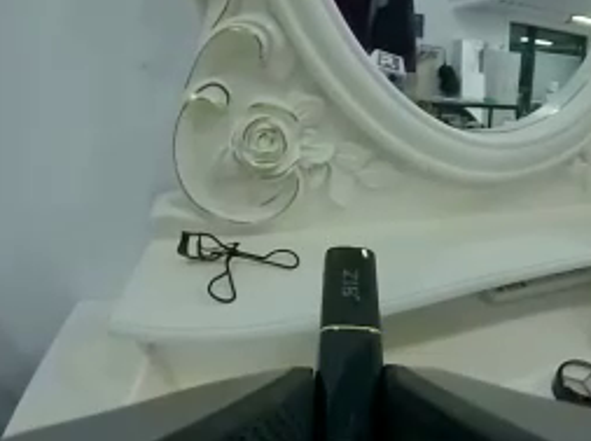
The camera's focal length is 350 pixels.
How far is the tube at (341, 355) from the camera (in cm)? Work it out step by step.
Physical span ≈ 2.0 cm
Endpoints: (318, 355), (381, 355)
Apparent span = 381 - 318 = 63 px
Depth = focal length * physical span / apparent span = 350 * 2.0 / 63 = 11.1 cm
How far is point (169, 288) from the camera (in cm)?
26.0
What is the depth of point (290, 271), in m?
0.29
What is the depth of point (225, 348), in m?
0.26
